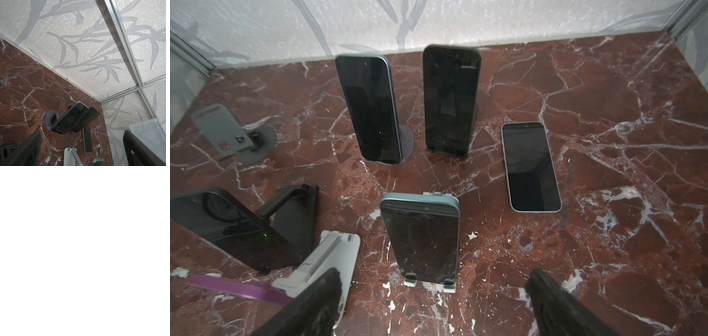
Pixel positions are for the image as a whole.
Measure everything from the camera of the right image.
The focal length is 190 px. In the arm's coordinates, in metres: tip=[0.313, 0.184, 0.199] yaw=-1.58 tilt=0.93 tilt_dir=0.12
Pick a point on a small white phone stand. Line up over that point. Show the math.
Small white phone stand: at (449, 289)
Spot straight below the gripper: (450, 272)
Gap right in the picture ≈ -0.005 m
Gap up in the picture ≈ -0.019 m
Picture right, in the arm's axes = (cos(yaw), sin(yaw)) = (cos(-1.58), sin(-1.58)) = (-0.009, -1.000)
Picture up, in the arm's axes = (-sin(yaw), cos(yaw)) = (1.000, -0.009)
Move = gap right · picture right + gap up · picture up = -0.005 · (-0.009, -1.000) + (-0.019) · (1.000, -0.009) = (-0.019, 0.005) m
Target = tip + move = (0.313, 0.184) + (-0.019, 0.005) = (0.294, 0.189) m
Length of the move = √((-0.019)² + 0.005²) = 0.01965 m
Lined up before moving (within 0.02 m)? 0.01965 < 0.02, so yes
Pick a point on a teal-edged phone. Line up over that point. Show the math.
Teal-edged phone: at (420, 238)
Spot straight below the gripper: (450, 272)
Gap right in the picture ≈ -0.024 m
Gap up in the picture ≈ 0.029 m
Picture right, in the arm's axes = (cos(yaw), sin(yaw)) = (cos(-1.58), sin(-1.58)) = (-0.009, -1.000)
Picture up, in the arm's axes = (-sin(yaw), cos(yaw)) = (1.000, -0.009)
Move = gap right · picture right + gap up · picture up = -0.024 · (-0.009, -1.000) + 0.029 · (1.000, -0.009) = (0.029, 0.024) m
Target = tip + move = (0.313, 0.184) + (0.029, 0.024) = (0.342, 0.208) m
Length of the move = √(0.029² + 0.024²) = 0.038 m
Lined up before moving (within 0.02 m)? 0.038 ≥ 0.02, so no
